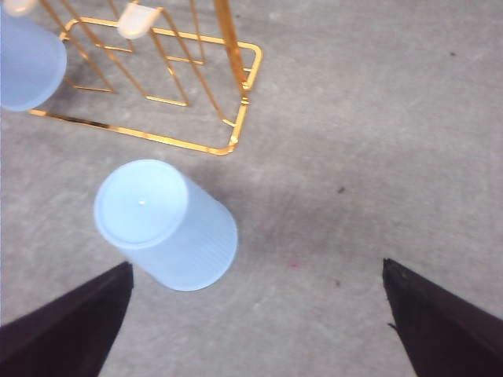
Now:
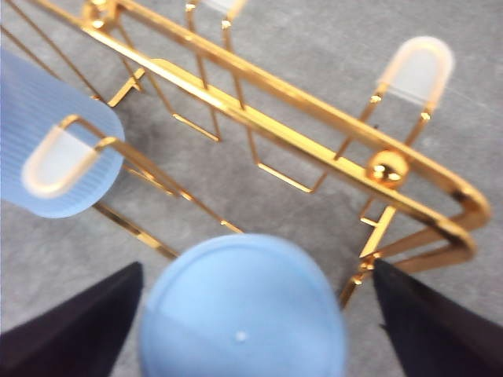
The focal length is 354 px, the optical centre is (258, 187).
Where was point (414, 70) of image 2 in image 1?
out of view
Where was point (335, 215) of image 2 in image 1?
[223, 73]
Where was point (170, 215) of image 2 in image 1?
[111, 106]
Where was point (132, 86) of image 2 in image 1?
[63, 38]
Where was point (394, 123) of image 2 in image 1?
[248, 11]
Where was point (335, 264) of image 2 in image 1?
[230, 100]
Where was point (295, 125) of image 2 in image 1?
[183, 29]
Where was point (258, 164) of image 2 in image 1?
[164, 58]
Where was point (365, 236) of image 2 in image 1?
[245, 79]
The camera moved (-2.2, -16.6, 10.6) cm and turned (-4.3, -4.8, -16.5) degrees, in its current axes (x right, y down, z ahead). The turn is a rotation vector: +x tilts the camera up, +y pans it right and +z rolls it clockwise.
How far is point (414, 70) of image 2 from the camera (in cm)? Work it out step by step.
Match in image 1: out of view, so can't triangulate
Estimated depth ≈ 11.9 cm
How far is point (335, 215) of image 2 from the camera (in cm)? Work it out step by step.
Match in image 1: (223, 73)
Lens distortion: small
Corrected for the turn = (223, 73) rotated by (4.3, 4.8, 16.5) degrees = (290, 42)
Parallax in y = 42 - 215 = -173 px
Pixels from centre = 42 - 187 = -145 px
Depth = (focal length × move down - pixels from centre × move ahead) / parallax = (354 × (-16.6) - (-145) × 10.6) / (-173) = (-5876.4 - (-1537)) / (-173) = -4339.4 / (-173) = 25.1 cm
